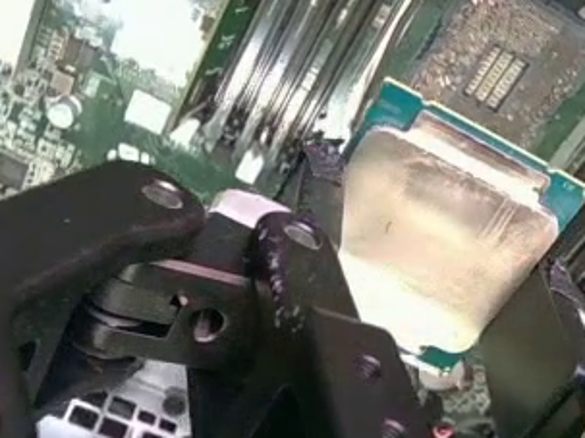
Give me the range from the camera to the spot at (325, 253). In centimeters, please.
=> The estimated depth of the spot at (325, 253) from the camera is 11.4 cm.
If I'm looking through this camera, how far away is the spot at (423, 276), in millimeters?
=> The distance from the camera to the spot at (423, 276) is 149 mm.
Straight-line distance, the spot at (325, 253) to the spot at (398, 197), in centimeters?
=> A string stretched from the spot at (325, 253) to the spot at (398, 197) would measure 3.3 cm.
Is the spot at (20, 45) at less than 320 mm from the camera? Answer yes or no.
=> yes
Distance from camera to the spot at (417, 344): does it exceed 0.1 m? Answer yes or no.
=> yes
